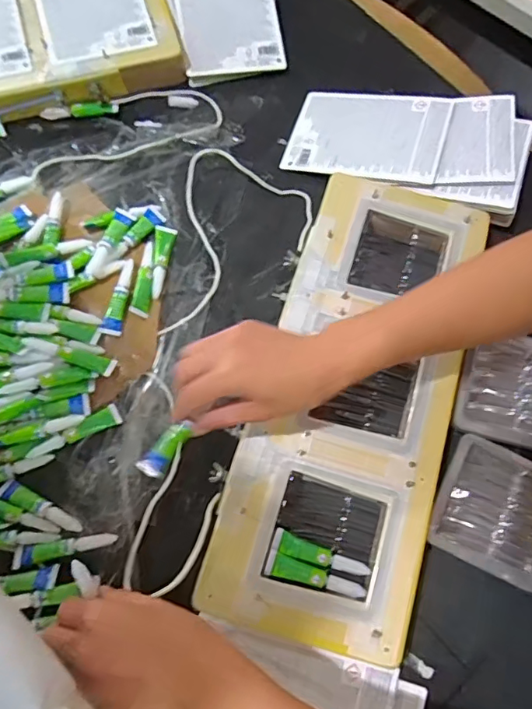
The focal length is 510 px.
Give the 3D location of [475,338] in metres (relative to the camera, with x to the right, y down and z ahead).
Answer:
(0.162, -0.012, 0.378)

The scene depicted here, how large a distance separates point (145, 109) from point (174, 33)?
93 mm

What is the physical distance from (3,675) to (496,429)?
0.398m

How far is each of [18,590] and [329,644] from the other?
25.5 centimetres

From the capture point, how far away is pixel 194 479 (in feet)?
1.524

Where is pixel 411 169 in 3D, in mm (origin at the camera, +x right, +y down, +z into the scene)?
(153, -191, 525)

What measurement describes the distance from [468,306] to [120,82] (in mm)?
474

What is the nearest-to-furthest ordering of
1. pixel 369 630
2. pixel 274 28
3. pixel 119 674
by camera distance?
1. pixel 119 674
2. pixel 369 630
3. pixel 274 28

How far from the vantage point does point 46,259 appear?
1.706 feet

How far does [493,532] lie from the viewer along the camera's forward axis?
0.420m

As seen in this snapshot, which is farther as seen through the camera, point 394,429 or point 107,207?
point 107,207

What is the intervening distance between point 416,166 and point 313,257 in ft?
0.503

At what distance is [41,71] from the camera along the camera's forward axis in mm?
586

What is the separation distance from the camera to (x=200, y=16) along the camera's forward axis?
61.0cm

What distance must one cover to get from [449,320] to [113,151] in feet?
1.386

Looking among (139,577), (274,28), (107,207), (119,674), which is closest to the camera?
(119,674)

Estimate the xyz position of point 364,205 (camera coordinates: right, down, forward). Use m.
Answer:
(0.102, -0.150, 0.514)

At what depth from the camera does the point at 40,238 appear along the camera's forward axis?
0.534 metres

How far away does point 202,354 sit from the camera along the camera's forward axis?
1.228ft

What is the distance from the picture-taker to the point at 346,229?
19.99 inches

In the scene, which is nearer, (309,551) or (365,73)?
(309,551)

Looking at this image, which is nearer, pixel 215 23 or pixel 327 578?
pixel 327 578

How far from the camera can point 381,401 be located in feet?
1.485
